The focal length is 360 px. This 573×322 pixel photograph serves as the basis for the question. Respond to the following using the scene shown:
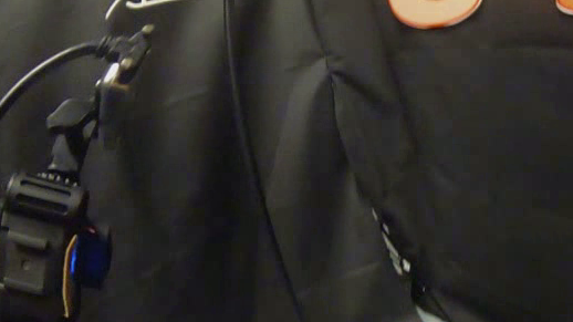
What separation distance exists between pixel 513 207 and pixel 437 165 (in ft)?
0.756

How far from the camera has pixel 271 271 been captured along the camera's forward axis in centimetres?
96.9

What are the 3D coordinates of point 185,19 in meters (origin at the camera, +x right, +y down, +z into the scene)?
(-0.313, -0.438, 0.878)

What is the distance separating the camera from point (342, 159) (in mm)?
992

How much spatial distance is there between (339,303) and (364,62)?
75.4cm

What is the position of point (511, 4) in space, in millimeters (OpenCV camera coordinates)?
(368, -358, 505)

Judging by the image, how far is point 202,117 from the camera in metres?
0.922

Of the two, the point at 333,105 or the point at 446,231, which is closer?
the point at 446,231

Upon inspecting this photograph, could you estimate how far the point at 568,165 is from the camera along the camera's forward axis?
0.479 meters

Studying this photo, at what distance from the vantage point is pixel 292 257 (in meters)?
0.933

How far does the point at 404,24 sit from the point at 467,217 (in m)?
0.556

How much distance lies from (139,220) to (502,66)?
0.970 metres

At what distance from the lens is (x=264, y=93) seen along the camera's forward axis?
37.51 inches

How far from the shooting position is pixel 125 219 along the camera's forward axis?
3.038ft

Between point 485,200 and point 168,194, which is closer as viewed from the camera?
point 485,200

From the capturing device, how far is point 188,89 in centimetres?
90.8

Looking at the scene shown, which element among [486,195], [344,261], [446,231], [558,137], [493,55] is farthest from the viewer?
[344,261]

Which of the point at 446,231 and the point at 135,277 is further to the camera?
the point at 135,277

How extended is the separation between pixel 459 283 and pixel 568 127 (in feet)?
1.852

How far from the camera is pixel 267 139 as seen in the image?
37.42 inches

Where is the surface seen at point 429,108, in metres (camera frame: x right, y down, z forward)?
(0.322, -0.146, 0.769)

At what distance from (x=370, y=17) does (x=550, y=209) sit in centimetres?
72.4

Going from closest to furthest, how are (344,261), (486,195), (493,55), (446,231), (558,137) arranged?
1. (558,137)
2. (493,55)
3. (486,195)
4. (446,231)
5. (344,261)
